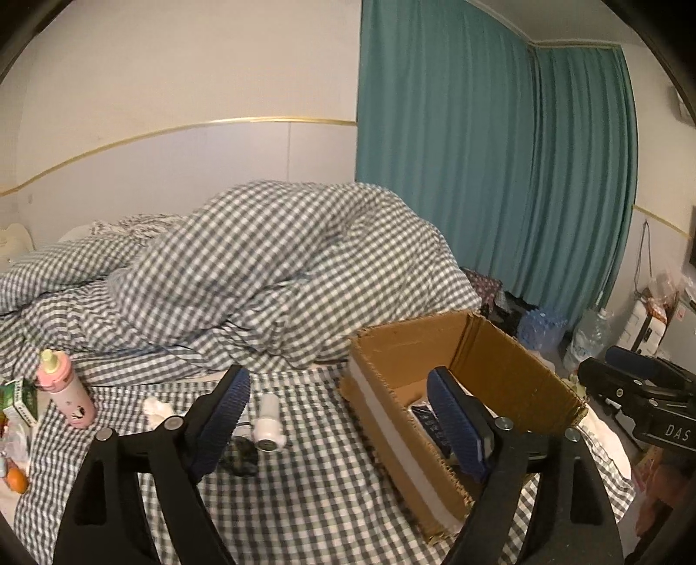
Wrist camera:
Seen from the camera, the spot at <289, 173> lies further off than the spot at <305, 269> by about 0.67 m.
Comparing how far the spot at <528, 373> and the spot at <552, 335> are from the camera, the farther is the spot at <552, 335>.
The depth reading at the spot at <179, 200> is 1.03 m.
